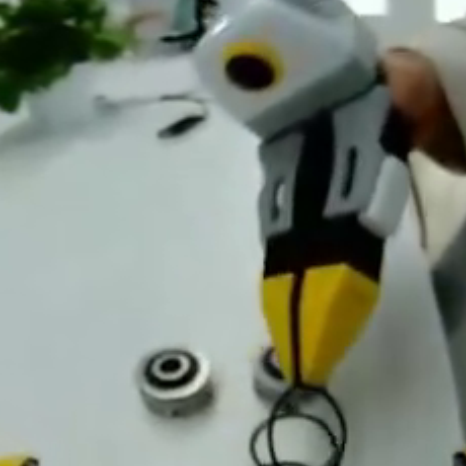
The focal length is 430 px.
(1) What's the minimum gripper opening that fits around the wheel at (177, 377) (mm)? Reply in plain English.
Solution: The physical width of the wheel at (177, 377) comes out to 41 mm.
